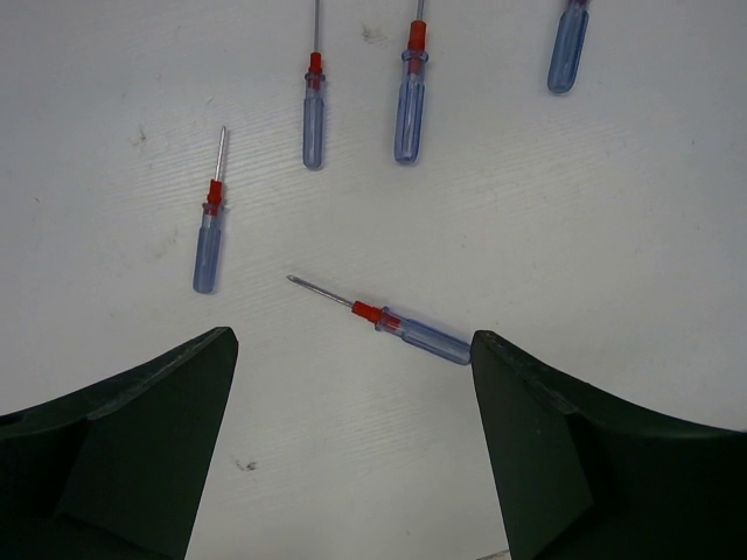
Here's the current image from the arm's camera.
Operator: If this photo were flipped vertically, which side would the small screwdriver at (208, 239) be on, right or left?
Robot: Left
Operator: If the arms must not cross, with one working from the image's left and the other from its right, which object goes to the left arm, the blue screwdriver at (572, 29) or the small screwdriver at (208, 239)?
Robot: The small screwdriver
Operator: Should a centred tool travel towards or away from the right side of the frame to grab the blue screwdriver at (572, 29)?
Robot: Towards
Operator: Ranking the objects by how close they appear to the image's bottom edge, closest first, does the small screwdriver at (208, 239) rank above the blue screwdriver at (572, 29)?
Robot: Yes
